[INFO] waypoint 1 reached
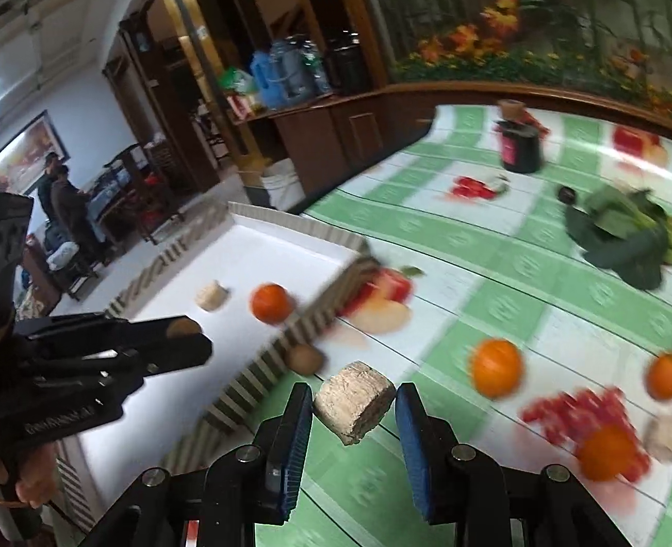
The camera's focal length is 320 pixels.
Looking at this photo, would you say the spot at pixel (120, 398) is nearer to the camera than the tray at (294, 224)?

Yes

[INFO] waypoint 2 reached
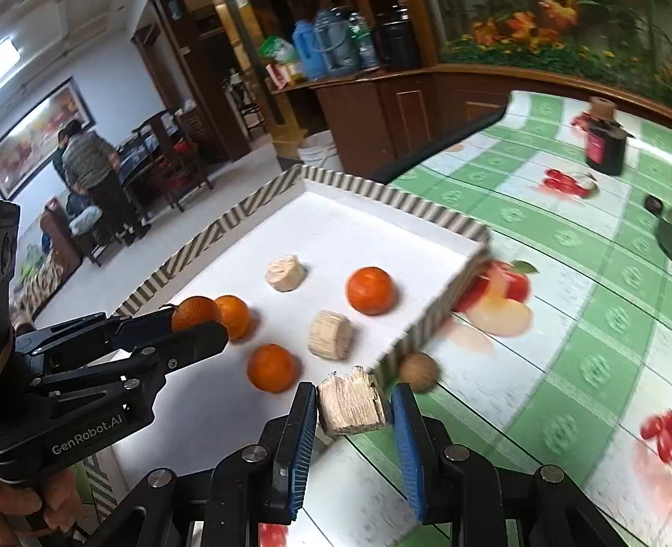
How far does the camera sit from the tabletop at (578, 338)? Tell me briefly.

About 16.0 centimeters from the camera.

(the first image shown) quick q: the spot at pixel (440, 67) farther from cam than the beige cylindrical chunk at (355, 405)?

Yes

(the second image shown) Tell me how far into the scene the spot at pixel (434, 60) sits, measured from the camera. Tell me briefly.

107.4 centimeters, roughly.

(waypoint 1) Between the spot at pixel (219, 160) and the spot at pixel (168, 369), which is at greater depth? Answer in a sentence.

It's the spot at pixel (219, 160).

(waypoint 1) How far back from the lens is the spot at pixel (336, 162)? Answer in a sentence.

I'd say 150.2 centimeters.

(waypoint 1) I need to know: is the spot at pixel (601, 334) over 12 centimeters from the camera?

Yes

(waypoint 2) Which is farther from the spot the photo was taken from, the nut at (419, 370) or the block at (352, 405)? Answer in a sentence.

My answer is the nut.

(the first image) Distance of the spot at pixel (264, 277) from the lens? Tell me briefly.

About 31.0 centimeters from the camera.

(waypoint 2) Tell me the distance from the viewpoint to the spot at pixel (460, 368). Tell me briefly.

Approximately 17.7 centimeters.

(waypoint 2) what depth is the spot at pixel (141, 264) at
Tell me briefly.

Close to 230.5 centimeters.

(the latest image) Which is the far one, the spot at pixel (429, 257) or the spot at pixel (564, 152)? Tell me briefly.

Probably the spot at pixel (564, 152).

